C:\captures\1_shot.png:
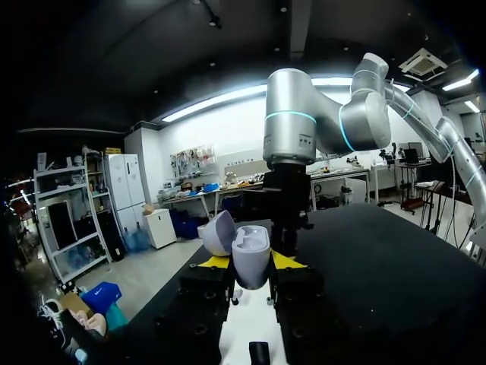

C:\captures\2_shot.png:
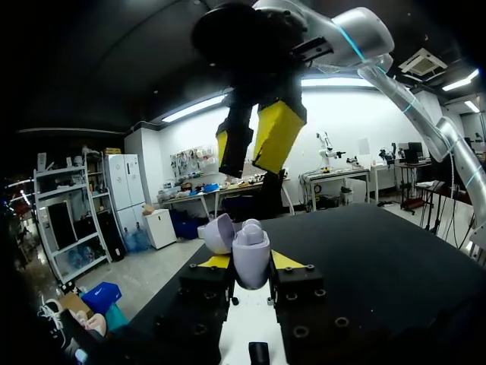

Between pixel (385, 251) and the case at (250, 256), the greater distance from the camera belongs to pixel (385, 251).
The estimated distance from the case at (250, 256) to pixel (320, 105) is 340 centimetres.
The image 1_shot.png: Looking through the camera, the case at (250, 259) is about 9 centimetres away.
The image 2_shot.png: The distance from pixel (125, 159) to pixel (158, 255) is 204 centimetres.
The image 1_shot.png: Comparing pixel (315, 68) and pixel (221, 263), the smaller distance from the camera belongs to pixel (221, 263).
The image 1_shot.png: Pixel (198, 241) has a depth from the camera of 245 centimetres.
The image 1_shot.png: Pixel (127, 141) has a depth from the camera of 293 centimetres.
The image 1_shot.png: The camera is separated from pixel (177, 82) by 257 centimetres.
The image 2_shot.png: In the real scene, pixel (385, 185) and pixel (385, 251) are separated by 367 centimetres, point to point.
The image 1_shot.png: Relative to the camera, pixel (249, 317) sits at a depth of 19 centimetres.
